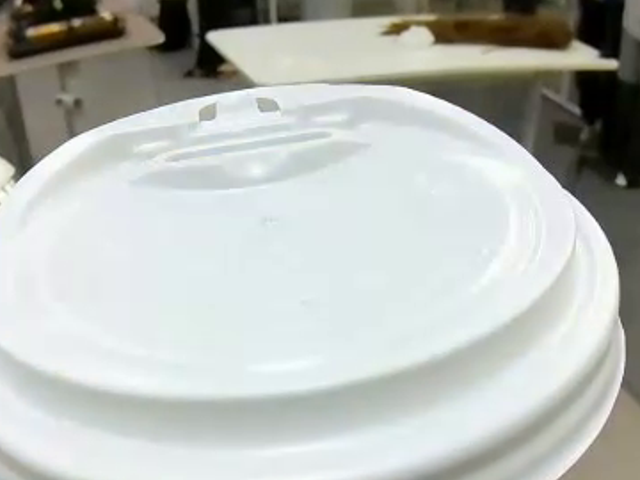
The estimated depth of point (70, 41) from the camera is 6 feet.
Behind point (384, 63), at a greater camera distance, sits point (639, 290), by 2 feet.
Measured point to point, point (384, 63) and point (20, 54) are 4 feet apart.
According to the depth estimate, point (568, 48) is 6 feet from the camera.
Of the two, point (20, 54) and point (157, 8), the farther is point (157, 8).
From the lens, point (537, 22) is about 6 feet away.
